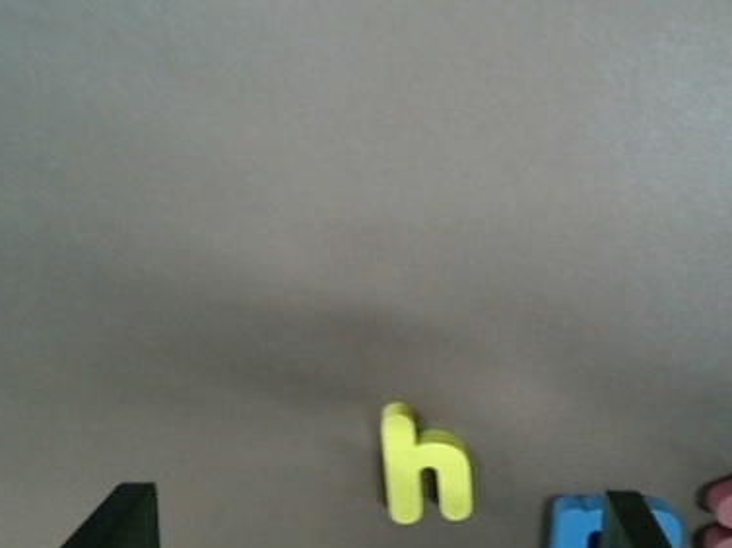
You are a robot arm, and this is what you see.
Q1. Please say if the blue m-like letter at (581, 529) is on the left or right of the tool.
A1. Right.

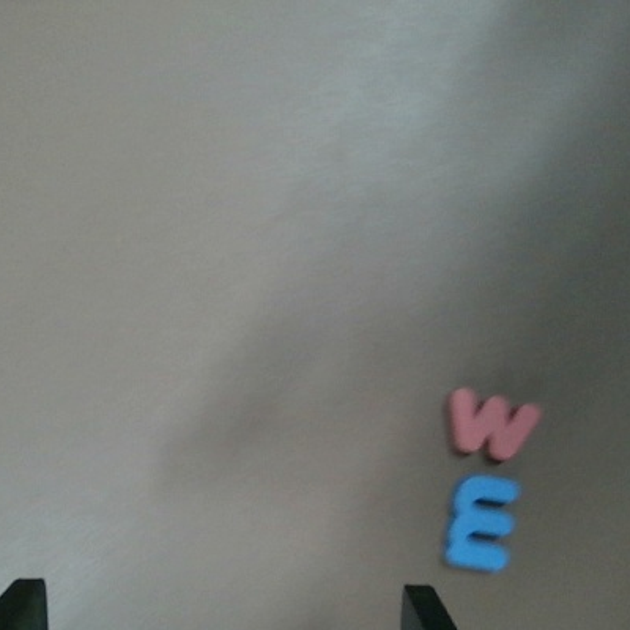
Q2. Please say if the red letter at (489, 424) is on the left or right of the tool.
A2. Right.

